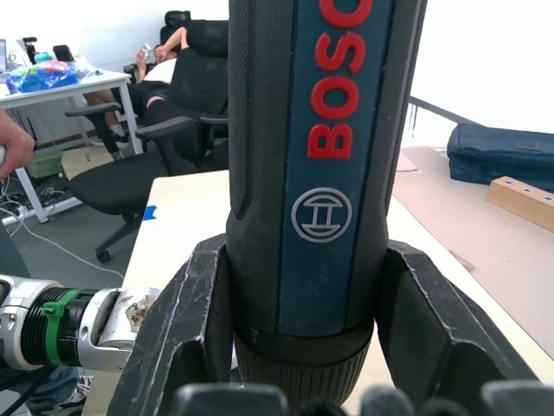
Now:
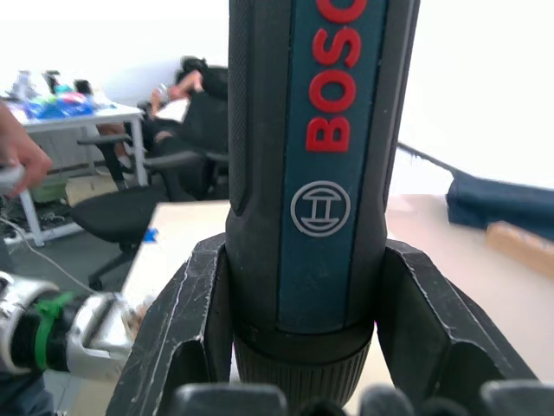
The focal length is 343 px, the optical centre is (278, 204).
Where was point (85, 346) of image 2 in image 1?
[94, 342]
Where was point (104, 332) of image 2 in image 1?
[110, 328]
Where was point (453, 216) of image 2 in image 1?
[454, 170]
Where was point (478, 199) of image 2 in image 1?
[480, 153]
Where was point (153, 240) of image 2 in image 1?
[152, 217]
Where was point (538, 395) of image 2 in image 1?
on the gripper
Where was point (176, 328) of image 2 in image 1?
on the gripper
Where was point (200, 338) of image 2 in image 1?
on the gripper
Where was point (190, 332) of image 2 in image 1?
on the gripper
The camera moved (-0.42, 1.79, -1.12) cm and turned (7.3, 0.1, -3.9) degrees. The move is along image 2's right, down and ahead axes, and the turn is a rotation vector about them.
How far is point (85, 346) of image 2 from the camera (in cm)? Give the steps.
Same point in image 1: (94, 342)
Lens distortion: small
With the camera's turn undone = (94, 342) rotated by (-7.3, -0.1, 3.9) degrees = (71, 382)
Parallax in y = 382 - 346 = 36 px
Pixels from centre = 382 - 204 = 178 px
Depth = (focal length * move down - pixels from centre * move ahead) / parallax = (343 * 1.79 - 178 * (-1.12)) / 36 = (613.97 - (-199.36)) / 36 = 813.33 / 36 = 22.6 cm
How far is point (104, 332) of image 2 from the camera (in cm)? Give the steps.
Same point in image 1: (110, 328)
Lens distortion: small
With the camera's turn undone = (110, 328) rotated by (-7.3, -0.1, 3.9) degrees = (90, 367)
Parallax in y = 367 - 332 = 35 px
Pixels from centre = 367 - 204 = 163 px
Depth = (focal length * move down - pixels from centre * move ahead) / parallax = (343 * 1.79 - 163 * (-1.12)) / 35 = (613.97 - (-182.56)) / 35 = 796.53 / 35 = 22.8 cm
